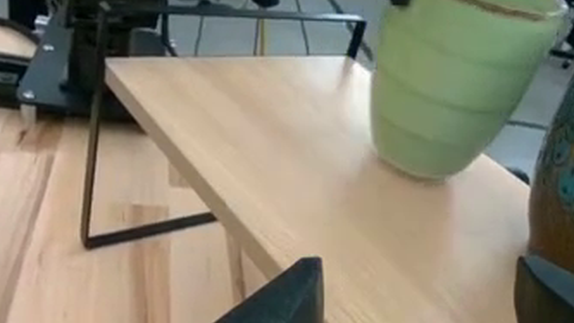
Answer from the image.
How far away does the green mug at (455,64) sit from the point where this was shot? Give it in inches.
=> ~10 in
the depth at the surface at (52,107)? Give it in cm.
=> ~54 cm
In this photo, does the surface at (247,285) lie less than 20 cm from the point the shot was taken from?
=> no
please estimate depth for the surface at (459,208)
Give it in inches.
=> ~12 in
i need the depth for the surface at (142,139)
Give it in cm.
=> ~56 cm
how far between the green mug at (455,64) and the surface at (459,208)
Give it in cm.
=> ~9 cm
